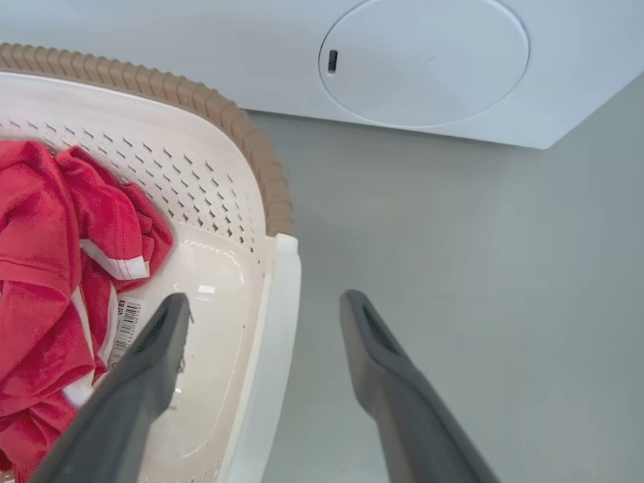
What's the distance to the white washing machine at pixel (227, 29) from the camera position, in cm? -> roughly 19.1 centimetres
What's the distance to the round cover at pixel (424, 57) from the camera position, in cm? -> roughly 19.2 centimetres
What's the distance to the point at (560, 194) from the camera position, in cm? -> roughly 28.3 centimetres
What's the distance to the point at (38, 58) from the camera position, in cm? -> roughly 14.7 centimetres
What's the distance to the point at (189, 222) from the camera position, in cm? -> roughly 25.1 centimetres
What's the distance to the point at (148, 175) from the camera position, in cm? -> roughly 21.2 centimetres
